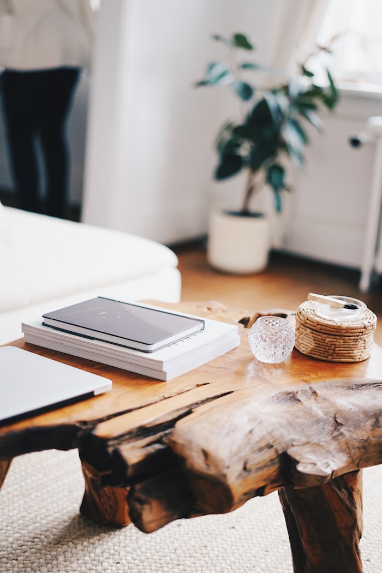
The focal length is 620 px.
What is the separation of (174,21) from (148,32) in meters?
0.21

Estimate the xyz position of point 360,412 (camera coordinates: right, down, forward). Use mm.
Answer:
(231, 171, 842)

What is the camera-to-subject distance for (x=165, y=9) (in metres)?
2.80

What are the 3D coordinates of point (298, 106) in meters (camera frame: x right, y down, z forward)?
(0.47, -0.79, 2.70)

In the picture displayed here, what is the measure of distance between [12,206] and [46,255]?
2.52 meters

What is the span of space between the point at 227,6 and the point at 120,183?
44.8 inches

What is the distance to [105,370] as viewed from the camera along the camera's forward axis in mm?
864

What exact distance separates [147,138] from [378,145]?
106 centimetres

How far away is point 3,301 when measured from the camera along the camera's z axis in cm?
123

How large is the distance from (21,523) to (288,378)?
0.59 m

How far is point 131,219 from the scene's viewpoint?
2.97 metres

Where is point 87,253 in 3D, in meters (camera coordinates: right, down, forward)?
(-0.25, -0.08, 1.48)

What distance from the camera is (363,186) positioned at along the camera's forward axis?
3.01 meters

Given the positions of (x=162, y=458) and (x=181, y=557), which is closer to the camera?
(x=162, y=458)

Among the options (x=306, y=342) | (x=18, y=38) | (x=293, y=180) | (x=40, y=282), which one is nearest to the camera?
(x=306, y=342)

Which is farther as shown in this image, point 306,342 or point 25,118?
point 25,118

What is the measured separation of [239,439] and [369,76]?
2.76 metres

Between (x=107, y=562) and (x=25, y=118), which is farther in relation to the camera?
(x=25, y=118)

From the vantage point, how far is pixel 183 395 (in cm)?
80

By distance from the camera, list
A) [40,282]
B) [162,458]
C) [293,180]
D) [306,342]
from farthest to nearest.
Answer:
[293,180]
[40,282]
[306,342]
[162,458]

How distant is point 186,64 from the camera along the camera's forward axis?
3.04m

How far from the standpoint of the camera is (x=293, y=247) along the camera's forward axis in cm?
334

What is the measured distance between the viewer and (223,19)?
10.5 feet
